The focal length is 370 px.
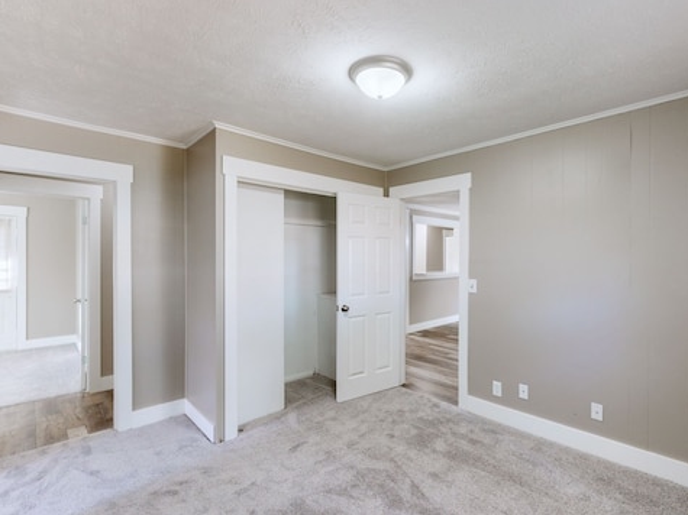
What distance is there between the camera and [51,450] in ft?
9.19

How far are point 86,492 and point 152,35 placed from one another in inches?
99.0

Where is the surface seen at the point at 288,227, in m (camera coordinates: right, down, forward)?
(-0.58, -0.32, 4.15)

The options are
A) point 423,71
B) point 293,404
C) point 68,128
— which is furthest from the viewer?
point 293,404

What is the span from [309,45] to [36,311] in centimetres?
629

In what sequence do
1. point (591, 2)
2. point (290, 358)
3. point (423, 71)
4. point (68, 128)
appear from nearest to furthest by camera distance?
point (591, 2), point (423, 71), point (68, 128), point (290, 358)

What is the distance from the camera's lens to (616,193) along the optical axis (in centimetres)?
242

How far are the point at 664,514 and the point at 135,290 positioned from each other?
3.81m

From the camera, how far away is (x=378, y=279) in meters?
3.79

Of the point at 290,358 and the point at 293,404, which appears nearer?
the point at 293,404

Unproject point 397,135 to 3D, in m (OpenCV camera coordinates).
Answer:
(0.45, -0.99, 3.01)

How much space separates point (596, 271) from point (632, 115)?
3.48 ft

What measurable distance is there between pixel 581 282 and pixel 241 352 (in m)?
2.68

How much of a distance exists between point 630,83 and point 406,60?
4.37ft

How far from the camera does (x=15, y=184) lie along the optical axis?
3677mm

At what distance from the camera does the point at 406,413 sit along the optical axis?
3.28m

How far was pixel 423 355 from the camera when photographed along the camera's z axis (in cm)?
526

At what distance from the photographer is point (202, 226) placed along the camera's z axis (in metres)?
3.08

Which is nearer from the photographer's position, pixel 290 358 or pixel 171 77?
pixel 171 77

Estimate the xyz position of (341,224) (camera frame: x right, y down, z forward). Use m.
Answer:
(-0.01, -0.31, 3.58)

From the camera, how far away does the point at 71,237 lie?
6.15 meters

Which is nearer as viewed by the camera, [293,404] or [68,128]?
[68,128]

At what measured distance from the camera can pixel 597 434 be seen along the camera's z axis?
98.0 inches
